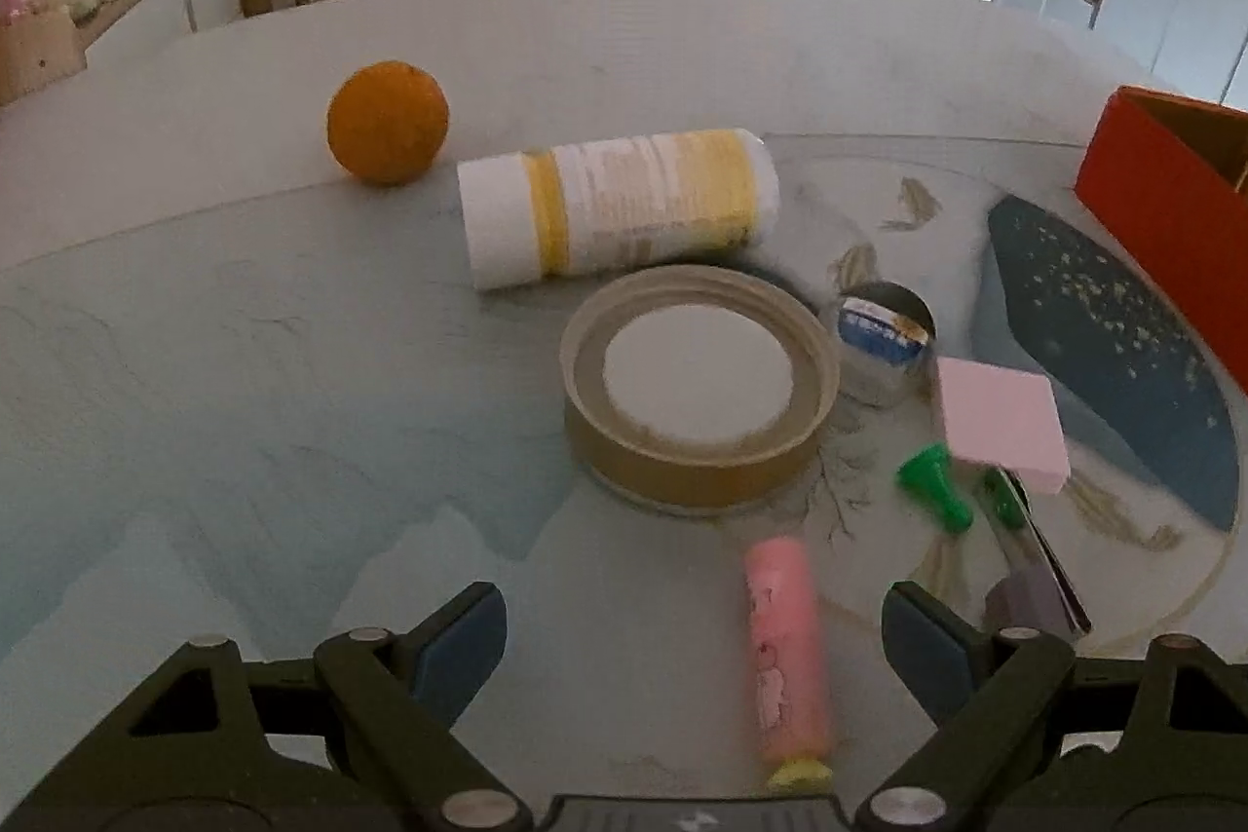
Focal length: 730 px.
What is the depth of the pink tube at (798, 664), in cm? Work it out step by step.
Physical size ≈ 1.6 cm
Opposite edges: (755, 669), (824, 662)
Size in pixels = √((824 - 755)² + (669 - 662)²) = 69 px
Distance = focal length · physical size / size in pixels = 730 · 1.6 / 69 = 16.9 cm
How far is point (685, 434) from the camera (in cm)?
18.7
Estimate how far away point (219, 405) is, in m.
0.20
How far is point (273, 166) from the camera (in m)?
0.30
